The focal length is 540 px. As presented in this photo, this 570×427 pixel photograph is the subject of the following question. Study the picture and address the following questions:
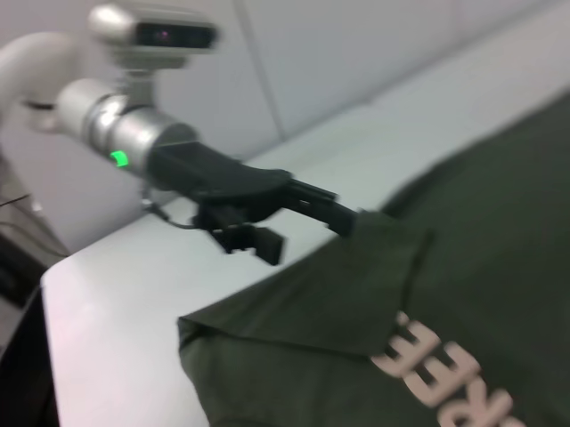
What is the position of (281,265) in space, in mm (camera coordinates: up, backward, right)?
(-58, -619, -9)

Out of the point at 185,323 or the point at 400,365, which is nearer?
the point at 400,365

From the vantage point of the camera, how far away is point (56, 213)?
839 millimetres

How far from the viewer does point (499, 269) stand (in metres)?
0.494

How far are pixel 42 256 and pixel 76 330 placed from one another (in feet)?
4.048

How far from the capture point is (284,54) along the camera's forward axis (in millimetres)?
876

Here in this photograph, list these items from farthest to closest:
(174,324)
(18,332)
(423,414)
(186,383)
(18,332), (174,324), (186,383), (423,414)

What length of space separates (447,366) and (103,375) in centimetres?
35.9

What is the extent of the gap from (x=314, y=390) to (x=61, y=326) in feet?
1.266

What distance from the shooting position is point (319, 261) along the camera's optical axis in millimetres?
586

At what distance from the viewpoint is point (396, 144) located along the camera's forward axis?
782 mm

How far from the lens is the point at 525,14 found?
1039mm

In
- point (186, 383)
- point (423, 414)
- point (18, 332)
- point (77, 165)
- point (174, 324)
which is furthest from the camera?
point (77, 165)

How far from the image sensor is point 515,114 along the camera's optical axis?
2.414 feet

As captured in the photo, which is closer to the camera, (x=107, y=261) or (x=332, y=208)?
(x=332, y=208)

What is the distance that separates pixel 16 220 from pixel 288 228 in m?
1.326

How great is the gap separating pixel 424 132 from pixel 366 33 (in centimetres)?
24.1

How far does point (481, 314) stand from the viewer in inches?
17.98

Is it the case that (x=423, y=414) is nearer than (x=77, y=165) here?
Yes

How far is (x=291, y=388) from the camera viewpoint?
46.0 centimetres

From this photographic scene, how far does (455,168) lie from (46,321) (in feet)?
1.823

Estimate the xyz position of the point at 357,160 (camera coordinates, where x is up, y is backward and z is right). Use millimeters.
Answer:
(80, -781, 98)

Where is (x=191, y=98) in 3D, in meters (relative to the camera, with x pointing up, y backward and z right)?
(0.183, -0.844, -0.153)
